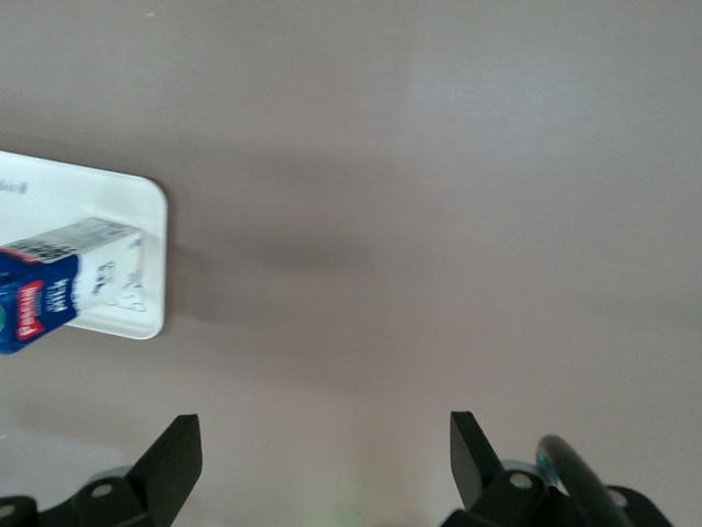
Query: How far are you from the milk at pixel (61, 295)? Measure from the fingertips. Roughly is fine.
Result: The milk at pixel (61, 295) sits 38 cm from the gripper's fingertips.
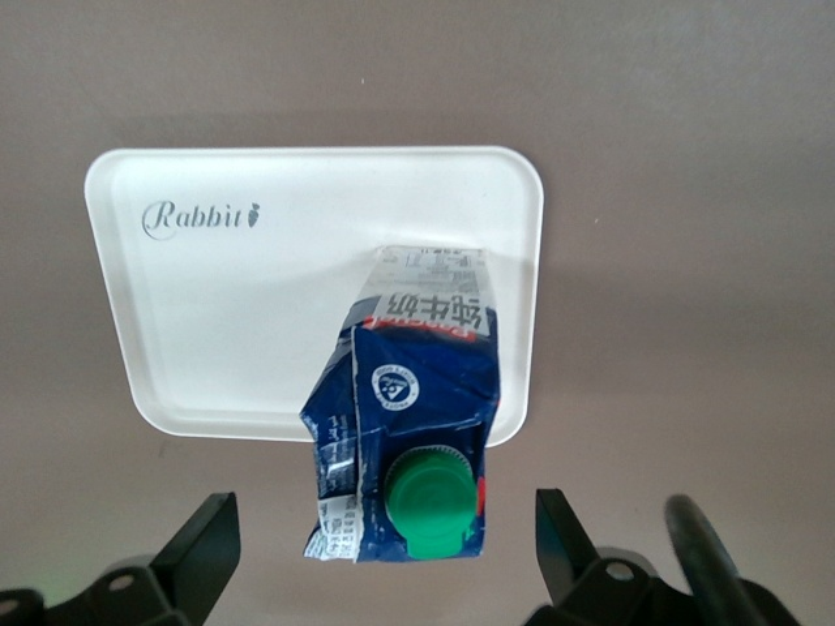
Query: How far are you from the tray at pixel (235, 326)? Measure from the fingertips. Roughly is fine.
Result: The tray at pixel (235, 326) sits 25 cm from the gripper's fingertips.
